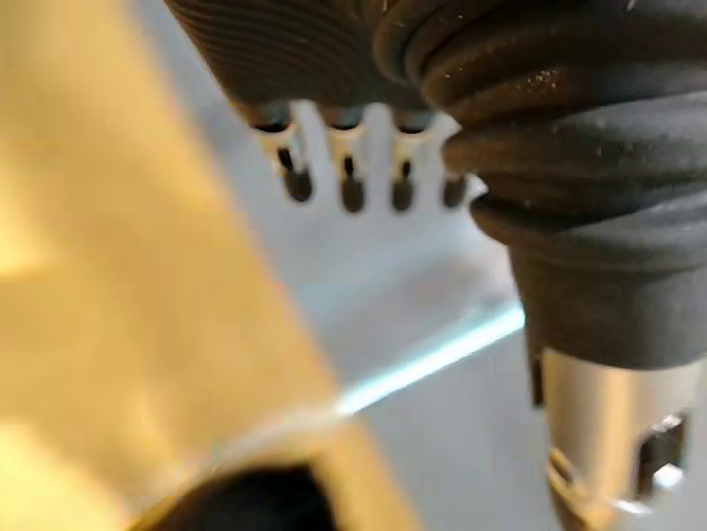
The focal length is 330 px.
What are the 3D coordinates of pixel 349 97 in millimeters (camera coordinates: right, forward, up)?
(-5, 119, 63)

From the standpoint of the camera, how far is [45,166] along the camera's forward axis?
18.5cm

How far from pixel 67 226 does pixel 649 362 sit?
27.1cm

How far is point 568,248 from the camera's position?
0.229 feet

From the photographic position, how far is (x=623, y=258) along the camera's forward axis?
6.5 centimetres

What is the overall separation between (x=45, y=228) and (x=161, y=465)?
6.36 inches

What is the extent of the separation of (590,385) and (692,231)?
0.042m

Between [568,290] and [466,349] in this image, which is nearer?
[568,290]

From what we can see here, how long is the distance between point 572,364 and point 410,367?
0.584 metres

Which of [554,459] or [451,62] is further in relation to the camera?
[554,459]

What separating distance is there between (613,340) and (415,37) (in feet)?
0.267

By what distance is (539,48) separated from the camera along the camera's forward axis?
5.8cm

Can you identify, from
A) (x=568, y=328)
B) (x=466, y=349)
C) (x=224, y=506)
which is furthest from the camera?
(x=466, y=349)

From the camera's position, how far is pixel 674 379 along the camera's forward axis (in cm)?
7.5

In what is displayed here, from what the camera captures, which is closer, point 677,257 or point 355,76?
point 677,257

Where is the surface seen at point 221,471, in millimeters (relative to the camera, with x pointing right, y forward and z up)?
(-65, 153, -89)

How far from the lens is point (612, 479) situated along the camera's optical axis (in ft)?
0.295

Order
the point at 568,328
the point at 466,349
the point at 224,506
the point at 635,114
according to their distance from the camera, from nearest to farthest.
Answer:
1. the point at 635,114
2. the point at 568,328
3. the point at 224,506
4. the point at 466,349

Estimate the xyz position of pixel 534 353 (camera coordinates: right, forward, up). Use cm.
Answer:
(4.9, 9.5, -2.2)

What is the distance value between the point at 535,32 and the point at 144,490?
298 mm

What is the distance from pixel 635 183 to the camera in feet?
0.200

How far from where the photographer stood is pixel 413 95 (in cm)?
11.9

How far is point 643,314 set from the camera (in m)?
0.071
